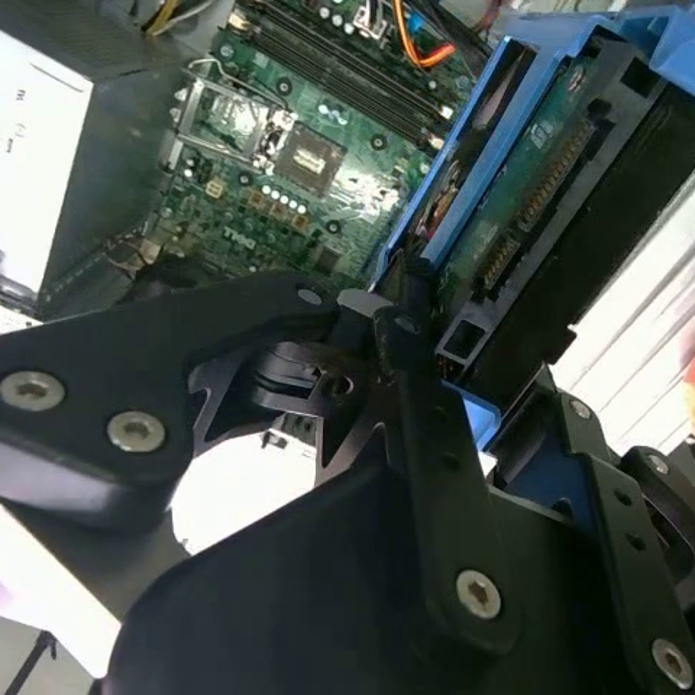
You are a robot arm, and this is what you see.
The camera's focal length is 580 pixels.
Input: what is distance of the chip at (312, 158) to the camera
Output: ~0.423 m
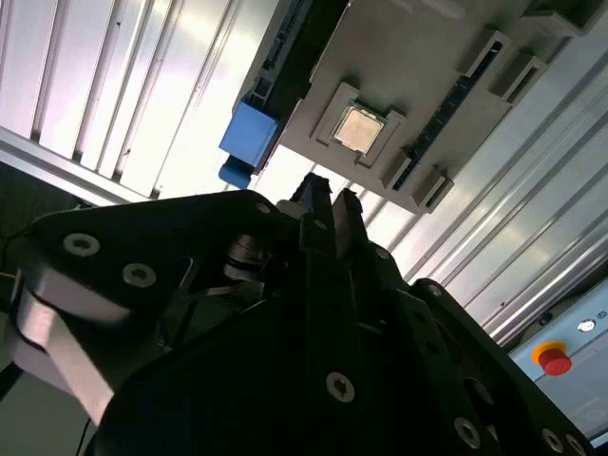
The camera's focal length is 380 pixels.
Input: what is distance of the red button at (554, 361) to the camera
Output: ~0.394 m
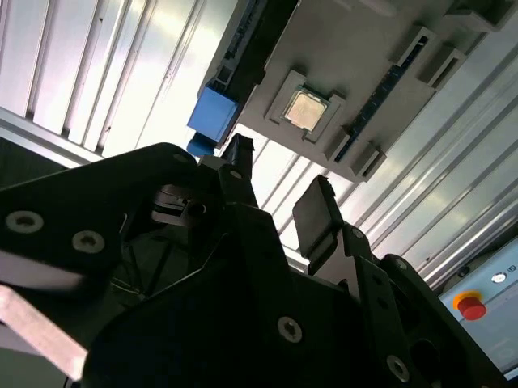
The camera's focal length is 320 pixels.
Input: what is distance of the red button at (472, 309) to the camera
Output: ~0.394 m
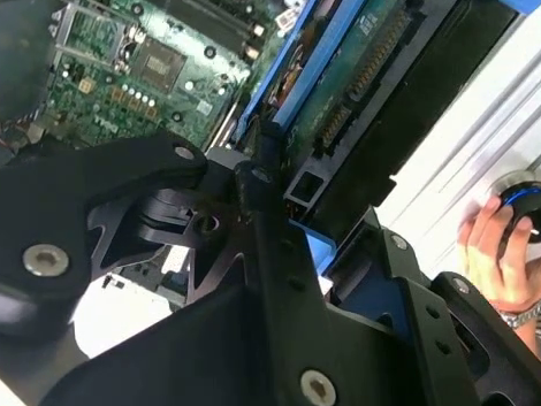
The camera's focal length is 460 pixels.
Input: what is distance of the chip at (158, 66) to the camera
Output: ~0.437 m
